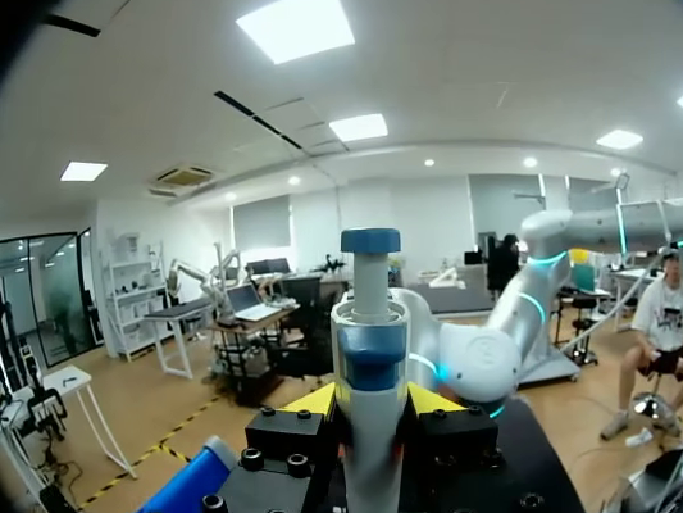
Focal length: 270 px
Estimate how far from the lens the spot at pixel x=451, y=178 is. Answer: 4.90 m.
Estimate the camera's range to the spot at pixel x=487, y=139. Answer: 3.15 m.
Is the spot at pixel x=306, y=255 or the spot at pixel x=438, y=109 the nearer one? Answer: The spot at pixel x=438, y=109.
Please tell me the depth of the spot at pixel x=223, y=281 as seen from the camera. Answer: 2.95 m.
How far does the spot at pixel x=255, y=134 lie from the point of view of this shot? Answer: 2.80 m.
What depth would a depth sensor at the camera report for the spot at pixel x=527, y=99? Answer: 1.91 m.
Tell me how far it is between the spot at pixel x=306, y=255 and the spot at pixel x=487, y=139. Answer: 4.05 m.
